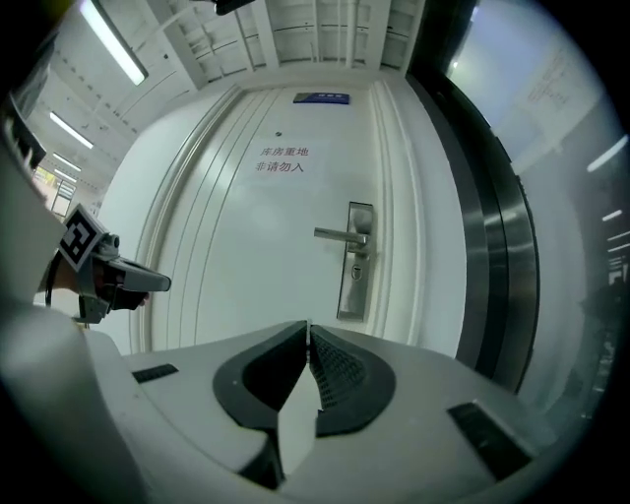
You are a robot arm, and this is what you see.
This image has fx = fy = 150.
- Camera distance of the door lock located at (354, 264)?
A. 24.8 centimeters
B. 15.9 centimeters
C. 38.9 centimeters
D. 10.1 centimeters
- C
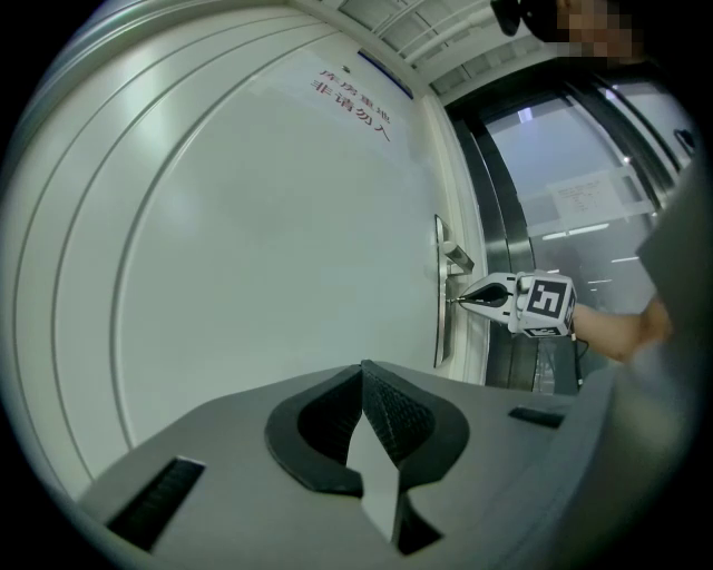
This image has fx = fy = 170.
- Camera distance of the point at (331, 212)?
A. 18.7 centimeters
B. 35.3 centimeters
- A
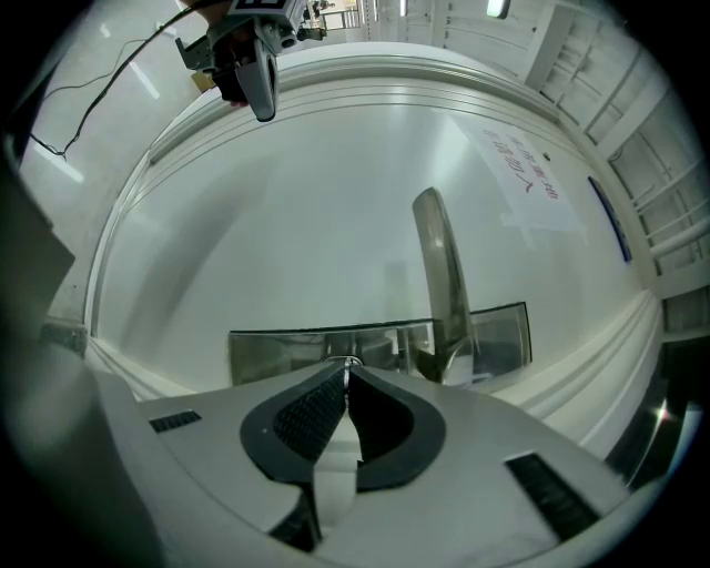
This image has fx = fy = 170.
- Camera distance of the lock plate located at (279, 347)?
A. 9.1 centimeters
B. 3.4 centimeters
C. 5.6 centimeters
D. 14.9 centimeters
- D
